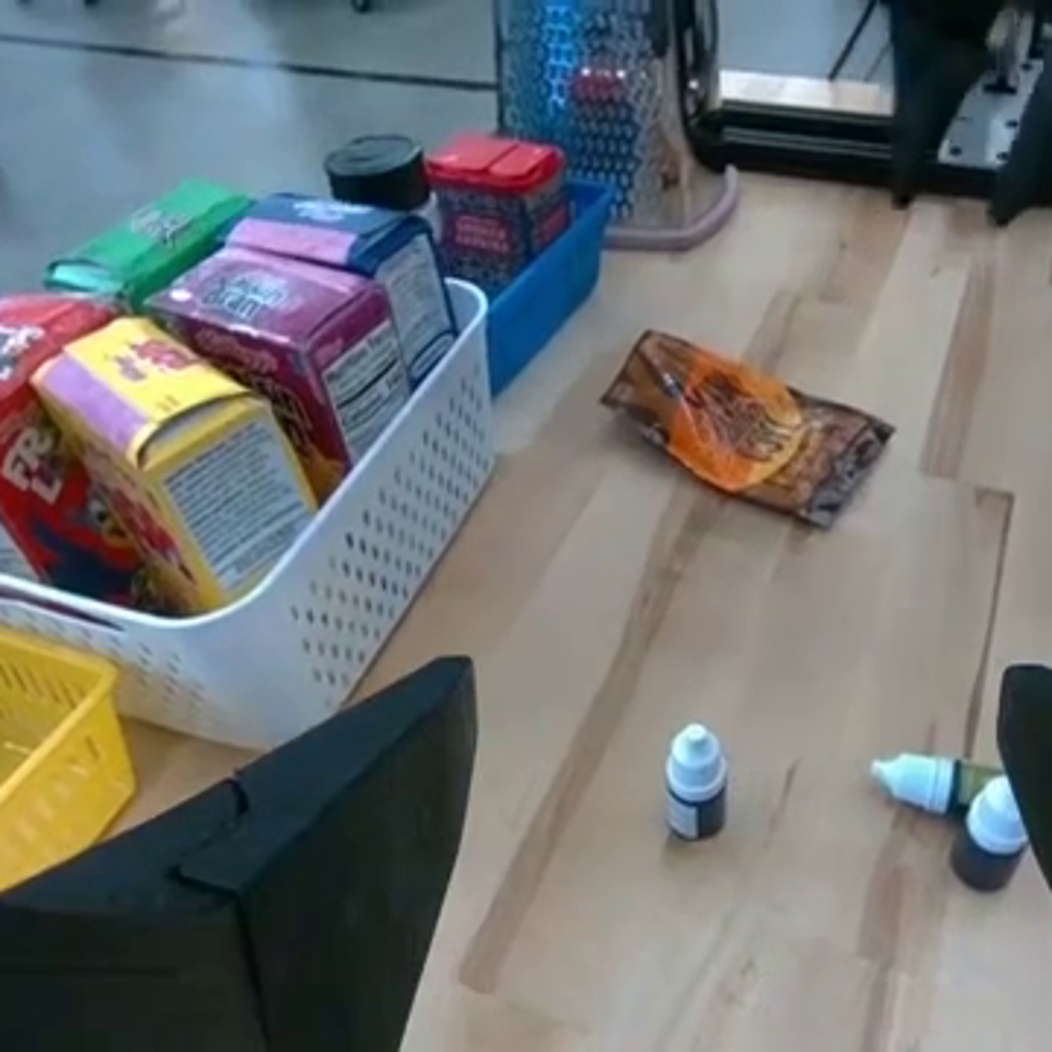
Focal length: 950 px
- line length the orange-brown packet at (784, 448) to the blue bin at (533, 308): 15.1 centimeters.
- farther from camera (the orange-brown packet vs the white bin at (241, 673)): The orange-brown packet.
- longest extent of the orange-brown packet: 11.9 centimeters.
